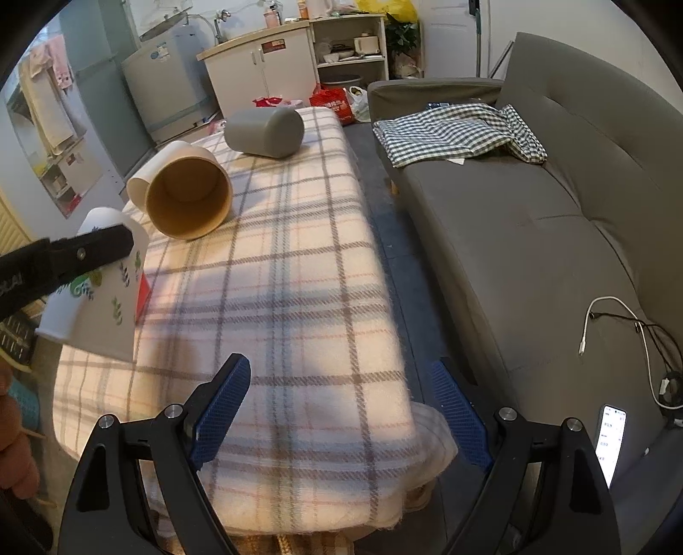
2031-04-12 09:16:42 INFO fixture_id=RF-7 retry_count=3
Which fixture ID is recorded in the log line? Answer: RF-7
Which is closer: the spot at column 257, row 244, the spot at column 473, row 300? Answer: the spot at column 257, row 244
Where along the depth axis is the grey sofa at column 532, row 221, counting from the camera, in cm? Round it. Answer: around 46 cm
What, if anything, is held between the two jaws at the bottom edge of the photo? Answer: Nothing; they are empty.
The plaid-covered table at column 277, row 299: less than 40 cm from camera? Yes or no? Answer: yes
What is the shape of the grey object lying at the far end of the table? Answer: It is roughly cylindrical with rounded edges.
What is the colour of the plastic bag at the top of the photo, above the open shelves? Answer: Yellow
